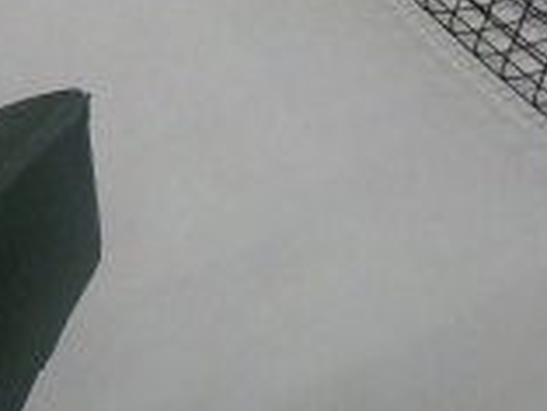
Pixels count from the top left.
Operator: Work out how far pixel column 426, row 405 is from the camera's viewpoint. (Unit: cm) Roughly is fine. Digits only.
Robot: 15
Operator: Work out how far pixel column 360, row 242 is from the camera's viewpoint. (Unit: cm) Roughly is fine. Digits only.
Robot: 18
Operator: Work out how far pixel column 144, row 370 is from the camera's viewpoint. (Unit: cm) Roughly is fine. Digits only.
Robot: 16
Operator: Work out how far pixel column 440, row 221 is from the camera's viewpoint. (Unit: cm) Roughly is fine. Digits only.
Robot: 19
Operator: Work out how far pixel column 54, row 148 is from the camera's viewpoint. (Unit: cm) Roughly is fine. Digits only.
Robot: 9
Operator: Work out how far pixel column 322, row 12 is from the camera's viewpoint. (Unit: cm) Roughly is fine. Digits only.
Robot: 25
